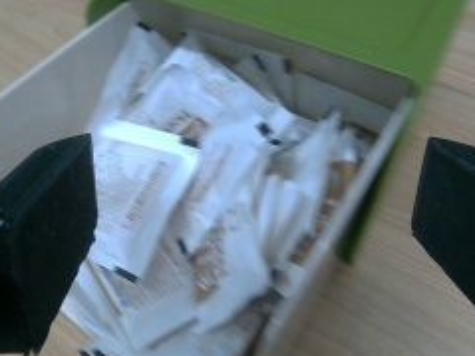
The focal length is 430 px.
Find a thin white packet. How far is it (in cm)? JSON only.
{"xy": [144, 158], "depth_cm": 19.1}
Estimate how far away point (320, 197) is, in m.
0.15
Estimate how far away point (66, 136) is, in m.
0.21
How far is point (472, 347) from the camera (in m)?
0.20
